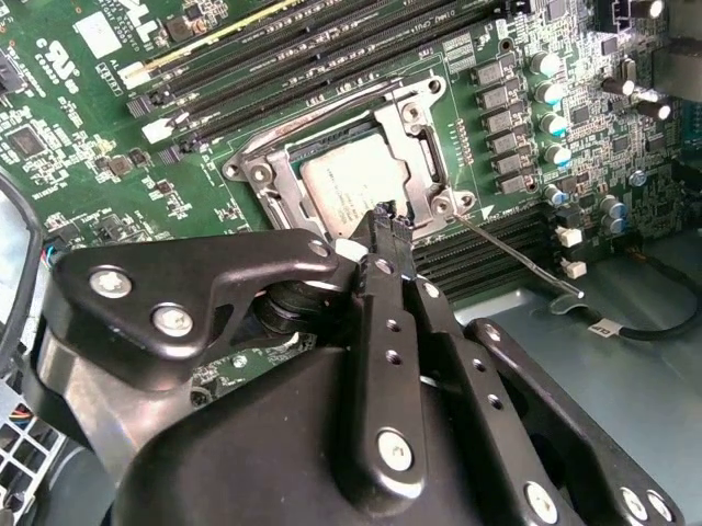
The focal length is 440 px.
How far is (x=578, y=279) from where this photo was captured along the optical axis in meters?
0.230

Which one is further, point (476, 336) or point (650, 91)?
point (650, 91)

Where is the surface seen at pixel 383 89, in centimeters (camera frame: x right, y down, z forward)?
(1.4, -7.1, 17.9)

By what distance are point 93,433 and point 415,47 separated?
0.549ft

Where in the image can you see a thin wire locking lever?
(517,255)

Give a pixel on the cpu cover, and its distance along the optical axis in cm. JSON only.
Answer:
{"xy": [416, 123], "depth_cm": 18.3}

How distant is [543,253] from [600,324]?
0.043 meters

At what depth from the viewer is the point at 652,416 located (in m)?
0.163

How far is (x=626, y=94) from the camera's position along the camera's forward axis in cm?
17.6

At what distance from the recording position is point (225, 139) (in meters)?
0.187

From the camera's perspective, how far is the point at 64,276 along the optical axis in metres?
0.066

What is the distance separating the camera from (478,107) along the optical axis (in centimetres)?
18.6

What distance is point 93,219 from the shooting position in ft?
0.661

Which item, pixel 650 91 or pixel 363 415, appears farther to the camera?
pixel 650 91

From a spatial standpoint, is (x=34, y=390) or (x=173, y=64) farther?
(x=173, y=64)

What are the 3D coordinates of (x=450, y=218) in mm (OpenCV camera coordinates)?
(48, -20, 209)

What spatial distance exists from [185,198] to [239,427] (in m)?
0.158

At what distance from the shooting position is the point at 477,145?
7.68 inches

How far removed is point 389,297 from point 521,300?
155 millimetres
